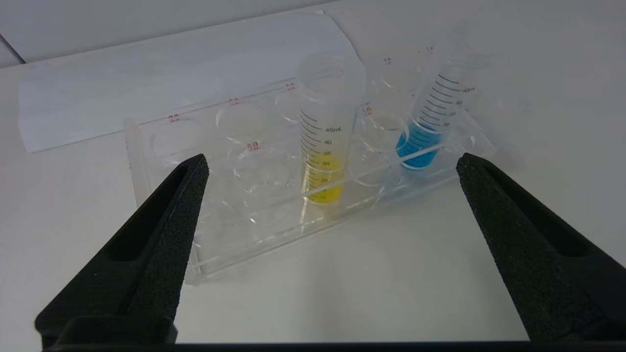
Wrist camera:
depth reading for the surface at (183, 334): 193 mm
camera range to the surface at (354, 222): 237 mm
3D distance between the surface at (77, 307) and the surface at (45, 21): 333 mm
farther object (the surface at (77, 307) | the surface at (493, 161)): the surface at (493, 161)
